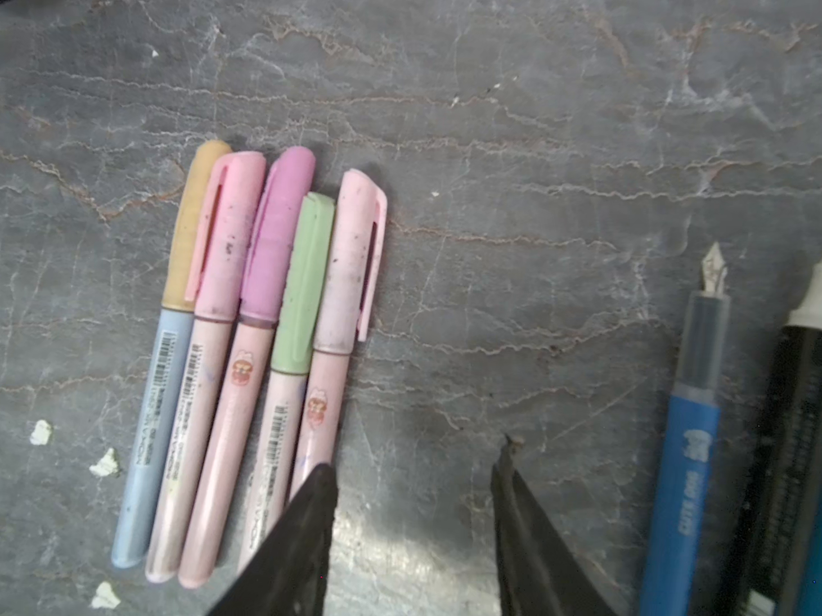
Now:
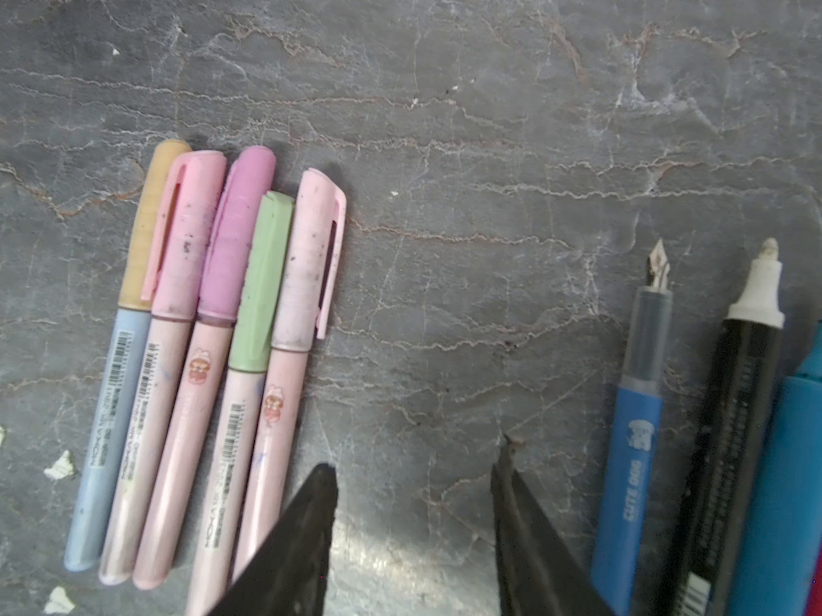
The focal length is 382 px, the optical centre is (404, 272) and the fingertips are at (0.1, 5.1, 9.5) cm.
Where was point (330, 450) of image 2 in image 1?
[371, 454]
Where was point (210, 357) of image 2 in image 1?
[252, 358]
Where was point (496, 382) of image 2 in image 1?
[541, 388]
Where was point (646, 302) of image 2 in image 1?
[701, 307]
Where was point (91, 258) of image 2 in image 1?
[133, 258]
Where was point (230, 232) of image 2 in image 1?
[271, 234]
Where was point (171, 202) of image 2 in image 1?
[213, 203]
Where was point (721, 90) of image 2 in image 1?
[779, 86]
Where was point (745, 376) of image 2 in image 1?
[811, 386]
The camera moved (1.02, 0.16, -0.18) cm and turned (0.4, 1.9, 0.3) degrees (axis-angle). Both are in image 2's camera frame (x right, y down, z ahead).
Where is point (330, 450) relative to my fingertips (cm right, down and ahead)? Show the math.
Same point in image 1: (371, 454)
Lens distortion: small
With the camera's turn undone = (371, 454) rotated by (-0.4, -1.9, -0.3) degrees = (359, 458)
Parallax in x = 359 - 330 = 29 px
Pixels from centre = 359 - 404 = -45 px
Depth = (focal length × move right - pixels from centre × move ahead) / parallax = (382 × 1.02 - (-45) × (-0.18)) / 29 = (389.64 - 8.1) / 29 = 381.54 / 29 = 13.2 cm
Right of the camera ≈ -2.6 cm
Down from the camera ≈ 5.8 cm
From the fingertips = (right, down, depth) - fingertips = (-2.6, 5.8, 13.2) - (0.1, 5.1, 9.5) = (-2.7, 0.7, 3.7) cm
If I closed now, would that point be between the fingertips? no
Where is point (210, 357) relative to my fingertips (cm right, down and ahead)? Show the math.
Same point in image 1: (252, 358)
Lens distortion: small
With the camera's turn undone = (252, 358) rotated by (-0.4, -1.9, -0.3) degrees = (237, 363)
Parallax in x = 237 - 210 = 27 px
Pixels from centre = 237 - 404 = -167 px
Depth = (focal length × move right - pixels from centre × move ahead) / parallax = (382 × 1.02 - (-167) × (-0.18)) / 27 = (389.64 - 30.06) / 27 = 359.58 / 27 = 13.3 cm
Right of the camera ≈ -6.8 cm
Down from the camera ≈ 2.8 cm
From the fingertips = (right, down, depth) - fingertips = (-6.8, 2.8, 13.3) - (0.1, 5.1, 9.5) = (-6.9, -2.3, 3.8) cm
If I closed now, would that point be between the fingertips? no
